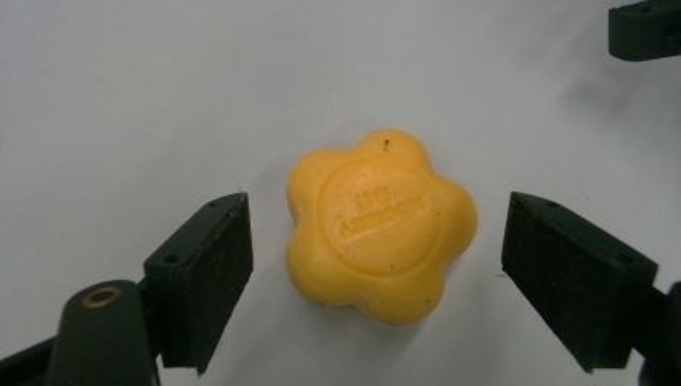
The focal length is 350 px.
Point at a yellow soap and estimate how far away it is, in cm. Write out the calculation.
Location: (383, 225)
Endpoints: (288, 196), (466, 247)
Span in the image = √((466 − 288)² + (247 − 196)²) = 185 px
True span ≈ 5.8 cm
Distance = focal length × true span / span in the image = 350 × 5.8 / 185 = 11.0 cm
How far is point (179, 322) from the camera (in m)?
0.065
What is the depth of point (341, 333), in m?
0.126
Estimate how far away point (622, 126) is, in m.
0.154
